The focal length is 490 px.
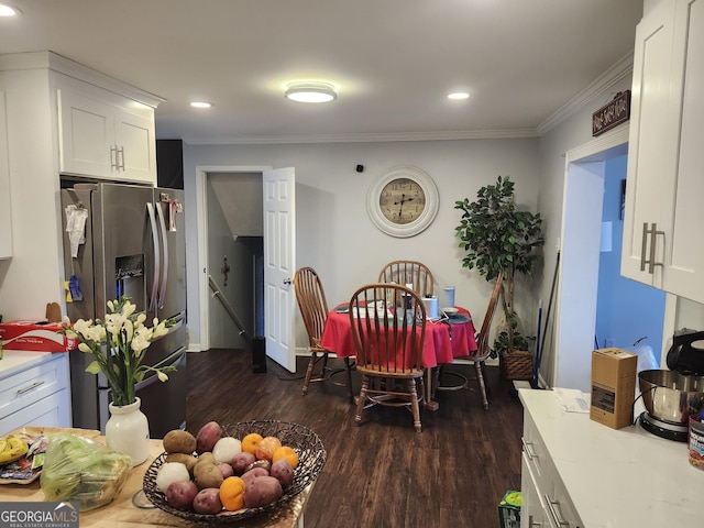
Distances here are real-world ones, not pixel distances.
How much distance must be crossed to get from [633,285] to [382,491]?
2.90 m

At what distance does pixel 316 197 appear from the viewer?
5.17 meters

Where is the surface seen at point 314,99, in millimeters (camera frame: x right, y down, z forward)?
(-248, -1077, 3178)

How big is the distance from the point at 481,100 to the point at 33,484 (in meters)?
3.35

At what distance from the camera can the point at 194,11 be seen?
1.96 m

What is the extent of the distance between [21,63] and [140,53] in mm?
620

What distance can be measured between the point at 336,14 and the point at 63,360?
2165mm

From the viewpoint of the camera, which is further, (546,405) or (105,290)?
(105,290)

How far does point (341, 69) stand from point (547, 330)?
107 inches

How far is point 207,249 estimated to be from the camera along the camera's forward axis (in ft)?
17.5

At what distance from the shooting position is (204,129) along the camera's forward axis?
472 cm

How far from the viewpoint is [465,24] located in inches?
82.2

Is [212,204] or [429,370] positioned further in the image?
[212,204]

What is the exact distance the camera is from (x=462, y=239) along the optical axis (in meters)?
4.64

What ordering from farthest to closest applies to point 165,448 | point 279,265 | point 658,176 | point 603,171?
point 279,265 → point 603,171 → point 658,176 → point 165,448

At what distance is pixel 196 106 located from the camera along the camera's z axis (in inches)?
145

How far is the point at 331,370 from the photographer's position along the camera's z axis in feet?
15.8

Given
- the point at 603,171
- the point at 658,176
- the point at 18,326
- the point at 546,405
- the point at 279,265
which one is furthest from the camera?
the point at 279,265

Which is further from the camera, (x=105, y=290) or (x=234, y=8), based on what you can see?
(x=105, y=290)

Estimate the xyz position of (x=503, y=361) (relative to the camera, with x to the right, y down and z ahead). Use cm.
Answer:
(140, 90, 450)

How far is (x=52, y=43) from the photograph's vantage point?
92.5 inches

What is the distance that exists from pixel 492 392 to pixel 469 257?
49.7 inches

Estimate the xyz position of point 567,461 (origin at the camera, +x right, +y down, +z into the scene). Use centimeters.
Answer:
(63, 58, 143)
